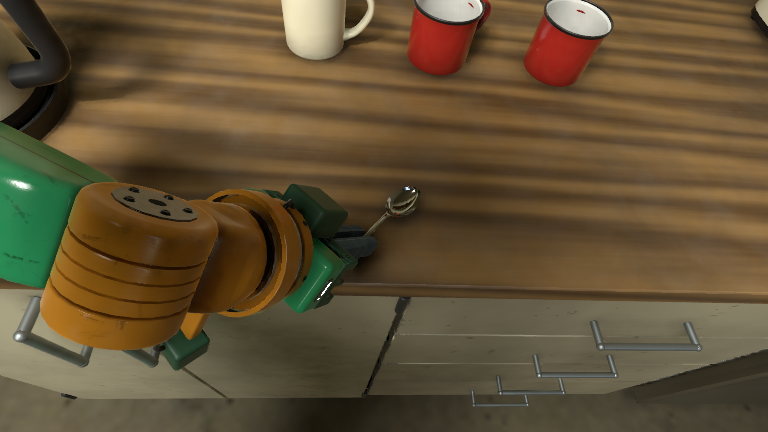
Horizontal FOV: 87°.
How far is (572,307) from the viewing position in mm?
509

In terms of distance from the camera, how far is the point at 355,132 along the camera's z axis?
47.5 cm

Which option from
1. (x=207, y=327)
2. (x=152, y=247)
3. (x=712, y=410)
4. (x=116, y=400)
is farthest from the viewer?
(x=712, y=410)

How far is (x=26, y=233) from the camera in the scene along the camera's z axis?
0.501 feet

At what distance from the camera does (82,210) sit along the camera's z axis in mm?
142

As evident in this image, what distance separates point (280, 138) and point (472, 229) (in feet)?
0.768

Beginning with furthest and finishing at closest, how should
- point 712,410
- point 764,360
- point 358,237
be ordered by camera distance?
point 712,410 → point 764,360 → point 358,237

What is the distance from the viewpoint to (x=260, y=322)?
1.713 feet

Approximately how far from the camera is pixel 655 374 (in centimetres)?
90.7

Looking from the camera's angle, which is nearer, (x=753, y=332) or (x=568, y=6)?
(x=568, y=6)

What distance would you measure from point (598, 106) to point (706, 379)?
0.836m

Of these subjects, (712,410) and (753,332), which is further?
(712,410)

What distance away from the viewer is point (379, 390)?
101.8 cm

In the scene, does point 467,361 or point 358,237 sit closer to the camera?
point 358,237

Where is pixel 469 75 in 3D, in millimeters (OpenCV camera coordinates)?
(116, -190, 551)

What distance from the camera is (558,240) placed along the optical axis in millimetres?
425

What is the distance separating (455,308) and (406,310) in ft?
0.199

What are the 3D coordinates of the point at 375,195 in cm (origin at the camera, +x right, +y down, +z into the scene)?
(-0.9, -2.2, 43.1)

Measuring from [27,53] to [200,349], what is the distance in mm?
391

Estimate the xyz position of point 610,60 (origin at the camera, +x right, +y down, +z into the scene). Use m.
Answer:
(0.336, -0.231, 0.604)

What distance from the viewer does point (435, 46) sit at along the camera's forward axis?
1.661 feet

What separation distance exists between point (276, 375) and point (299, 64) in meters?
0.598

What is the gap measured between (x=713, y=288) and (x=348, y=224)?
377 millimetres
